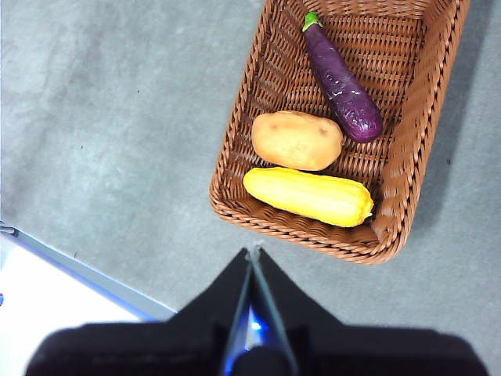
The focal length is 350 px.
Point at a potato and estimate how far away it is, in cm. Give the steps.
Position in the image: (297, 140)
Edge pixels: (251, 131), (341, 149)
Size in pixels = sqrt((341 - 251)**2 + (149 - 131)**2) = 92 px
Physical size ~ 9.1 cm
Depth = focal length * physical size / size in pixels = 350 * 9.1 / 92 = 34.6 cm
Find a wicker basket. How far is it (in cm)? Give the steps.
Position in the image: (236, 150)
Edge pixels: (239, 86), (434, 137)
Size in pixels = sqrt((434 - 239)**2 + (137 - 86)**2) = 202 px
Physical size ~ 19.5 cm
Depth = focal length * physical size / size in pixels = 350 * 19.5 / 202 = 33.8 cm
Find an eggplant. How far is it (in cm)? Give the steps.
Position in the image: (342, 82)
Edge pixels: (321, 88), (349, 70)
Size in pixels = sqrt((349 - 321)**2 + (88 - 70)**2) = 33 px
Physical size ~ 3.2 cm
Depth = focal length * physical size / size in pixels = 350 * 3.2 / 33 = 33.9 cm
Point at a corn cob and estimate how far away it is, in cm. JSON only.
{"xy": [309, 197], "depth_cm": 33.7}
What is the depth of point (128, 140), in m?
0.506
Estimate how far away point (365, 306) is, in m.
0.352
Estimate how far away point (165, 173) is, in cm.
47.1
